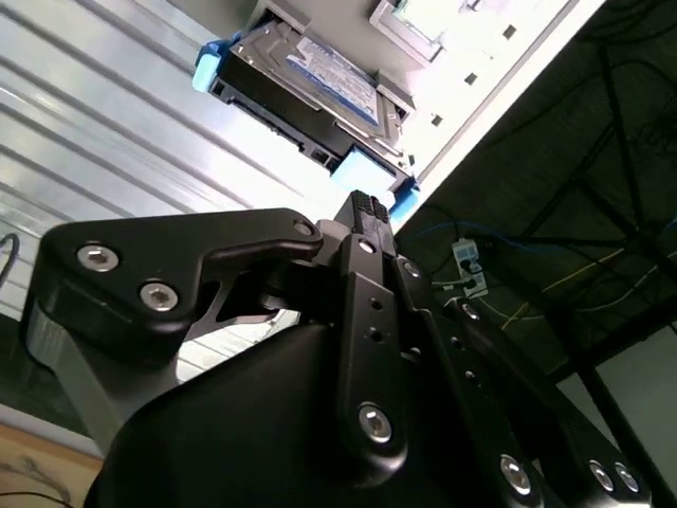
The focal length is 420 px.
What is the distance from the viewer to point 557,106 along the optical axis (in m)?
1.128

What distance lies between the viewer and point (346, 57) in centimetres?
31.2

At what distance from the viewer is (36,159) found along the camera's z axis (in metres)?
0.379

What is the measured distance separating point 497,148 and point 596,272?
0.596 meters

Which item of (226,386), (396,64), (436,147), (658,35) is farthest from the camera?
(658,35)

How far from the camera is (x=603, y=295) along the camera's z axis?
4.799 ft

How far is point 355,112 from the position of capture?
0.217 metres

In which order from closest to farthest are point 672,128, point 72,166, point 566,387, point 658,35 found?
point 72,166
point 658,35
point 672,128
point 566,387

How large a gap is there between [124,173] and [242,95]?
0.248 m

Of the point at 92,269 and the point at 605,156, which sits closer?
the point at 92,269

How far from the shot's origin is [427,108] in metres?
0.338

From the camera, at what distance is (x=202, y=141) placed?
36.3cm

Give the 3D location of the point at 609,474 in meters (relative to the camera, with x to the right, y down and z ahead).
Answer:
(0.055, 0.045, 0.083)

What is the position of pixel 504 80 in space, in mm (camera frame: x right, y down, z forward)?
(131, -134, 326)

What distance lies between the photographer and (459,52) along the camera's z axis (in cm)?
30.6

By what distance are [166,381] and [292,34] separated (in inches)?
9.57

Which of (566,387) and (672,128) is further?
(566,387)

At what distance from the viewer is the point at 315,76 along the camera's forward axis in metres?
0.220

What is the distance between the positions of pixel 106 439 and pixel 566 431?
0.090 m

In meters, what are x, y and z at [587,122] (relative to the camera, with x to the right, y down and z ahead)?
(0.693, -0.359, 1.146)

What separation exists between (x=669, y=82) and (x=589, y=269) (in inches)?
23.54

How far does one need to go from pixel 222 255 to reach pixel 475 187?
1281 mm
